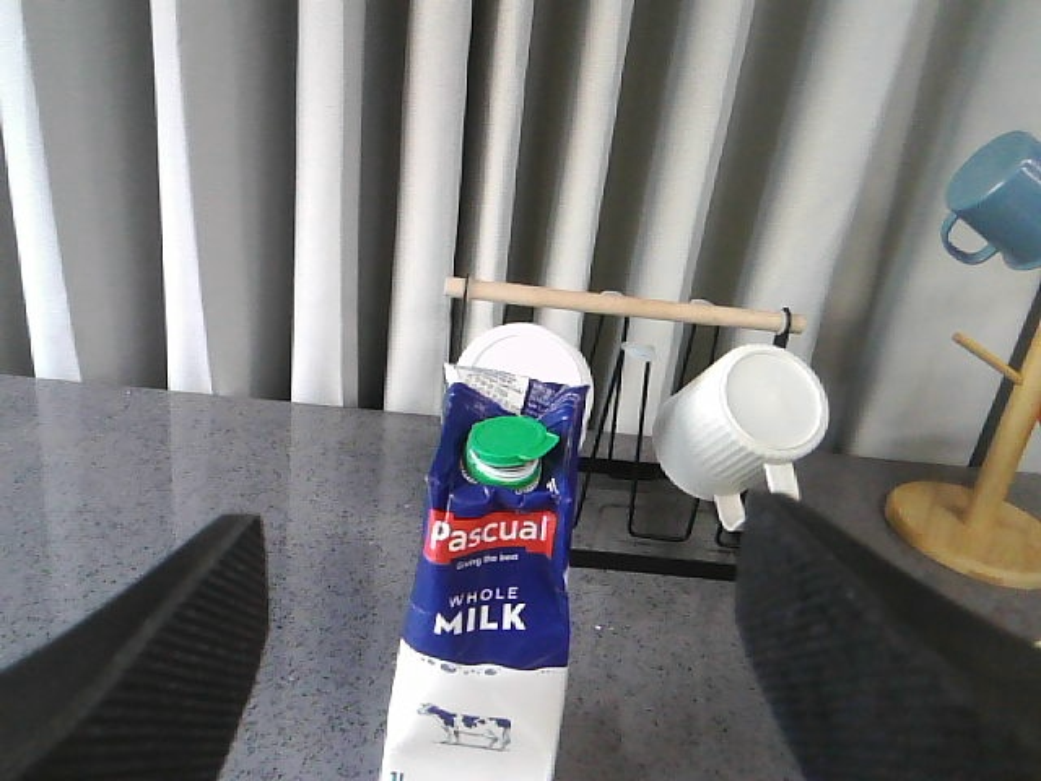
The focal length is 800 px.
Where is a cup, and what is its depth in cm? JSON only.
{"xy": [750, 415], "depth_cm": 47.6}
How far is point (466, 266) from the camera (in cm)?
69.3
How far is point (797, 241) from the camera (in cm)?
67.5
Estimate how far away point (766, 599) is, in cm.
9.9
